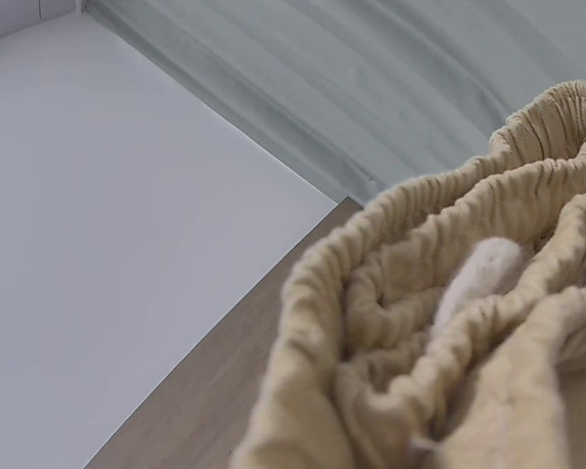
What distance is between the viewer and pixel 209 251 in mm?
1249

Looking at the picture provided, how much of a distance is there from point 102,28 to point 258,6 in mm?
1323

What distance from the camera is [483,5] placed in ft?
2.443

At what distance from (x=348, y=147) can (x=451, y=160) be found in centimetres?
40.9

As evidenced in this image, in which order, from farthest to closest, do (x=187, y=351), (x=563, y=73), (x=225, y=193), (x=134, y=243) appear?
(x=225, y=193) → (x=134, y=243) → (x=187, y=351) → (x=563, y=73)

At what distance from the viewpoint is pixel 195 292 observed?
1.155 meters

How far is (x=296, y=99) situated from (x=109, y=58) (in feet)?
3.884

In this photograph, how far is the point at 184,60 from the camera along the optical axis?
156.4cm

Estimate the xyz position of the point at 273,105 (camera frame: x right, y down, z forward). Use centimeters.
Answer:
(-9.3, -52.2, 141.8)

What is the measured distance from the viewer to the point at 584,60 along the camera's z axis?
0.650 m

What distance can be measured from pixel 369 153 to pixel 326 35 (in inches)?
17.82

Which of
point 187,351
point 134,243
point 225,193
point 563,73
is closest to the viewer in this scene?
point 563,73

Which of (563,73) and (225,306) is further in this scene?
(225,306)

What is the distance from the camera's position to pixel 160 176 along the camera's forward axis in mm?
1390

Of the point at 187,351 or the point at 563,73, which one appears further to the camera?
the point at 187,351

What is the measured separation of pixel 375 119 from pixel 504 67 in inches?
19.02

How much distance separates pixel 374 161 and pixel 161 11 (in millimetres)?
1238

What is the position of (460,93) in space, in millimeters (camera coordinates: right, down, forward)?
(487, -433, 928)

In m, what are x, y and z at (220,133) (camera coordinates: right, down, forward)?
(-0.339, -0.447, 1.590)

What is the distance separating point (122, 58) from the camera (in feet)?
5.819

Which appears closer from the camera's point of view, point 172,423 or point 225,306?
point 172,423

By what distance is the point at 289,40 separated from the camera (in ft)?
3.954

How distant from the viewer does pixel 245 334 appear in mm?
1051
